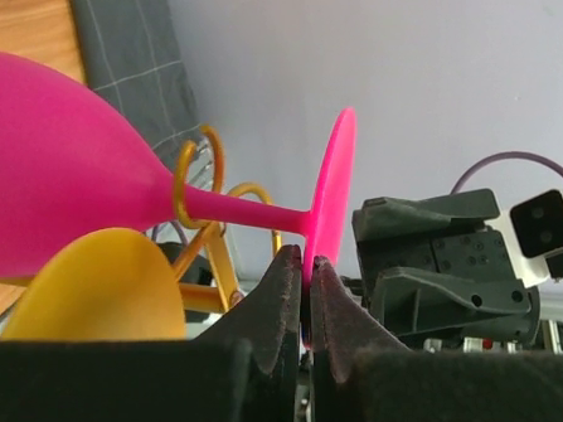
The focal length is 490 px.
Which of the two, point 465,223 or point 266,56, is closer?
point 465,223

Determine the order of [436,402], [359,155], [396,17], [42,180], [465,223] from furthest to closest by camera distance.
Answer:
[359,155] > [396,17] > [465,223] > [42,180] > [436,402]

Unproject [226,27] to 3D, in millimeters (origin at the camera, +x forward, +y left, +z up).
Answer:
(692, 78, 260)

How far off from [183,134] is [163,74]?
0.292ft

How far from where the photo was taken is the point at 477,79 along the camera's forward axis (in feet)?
2.015

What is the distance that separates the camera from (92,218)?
0.148 metres

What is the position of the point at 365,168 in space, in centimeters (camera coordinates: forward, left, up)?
(73.4, -12.7, 6.4)

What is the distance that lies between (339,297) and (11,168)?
0.098 m

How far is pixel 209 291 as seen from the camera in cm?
19.2

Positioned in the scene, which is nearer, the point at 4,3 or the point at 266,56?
the point at 4,3

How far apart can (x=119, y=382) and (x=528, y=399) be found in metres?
0.027

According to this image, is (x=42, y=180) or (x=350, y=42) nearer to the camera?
(x=42, y=180)

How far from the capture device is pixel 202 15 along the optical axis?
0.695 meters

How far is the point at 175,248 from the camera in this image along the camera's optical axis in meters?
0.510

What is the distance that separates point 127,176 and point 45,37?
445mm

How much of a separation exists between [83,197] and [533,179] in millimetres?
653

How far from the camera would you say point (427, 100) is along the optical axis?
650 mm

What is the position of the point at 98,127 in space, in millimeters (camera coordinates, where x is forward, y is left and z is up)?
(154, 56, 26)

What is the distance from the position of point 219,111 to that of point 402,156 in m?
0.289

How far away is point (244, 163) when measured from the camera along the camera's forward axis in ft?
2.641

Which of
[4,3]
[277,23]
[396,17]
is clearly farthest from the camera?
[277,23]

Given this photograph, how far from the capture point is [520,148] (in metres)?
0.641

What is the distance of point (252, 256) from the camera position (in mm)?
908
